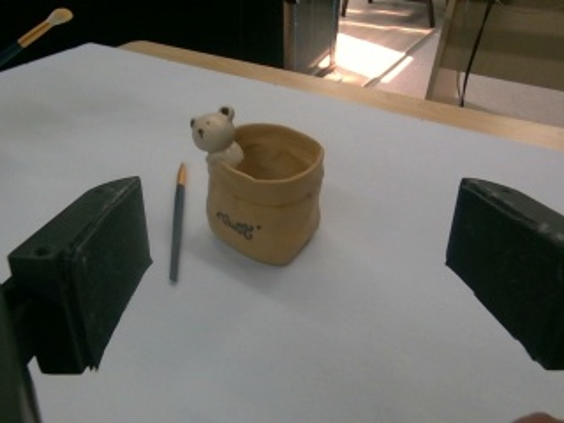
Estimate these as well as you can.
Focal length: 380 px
greater camera distance (the point at column 561, row 363, the pot @ column 261, row 205) ... pot @ column 261, row 205
farther object (the point at column 510, row 349 | the point at column 184, row 155) ... point at column 184, row 155
dist the pot @ column 261, row 205 to the point at column 408, row 131 (centimeters) ... 25.3
depth at the point at column 406, row 103 (centimeters) ... 52.2
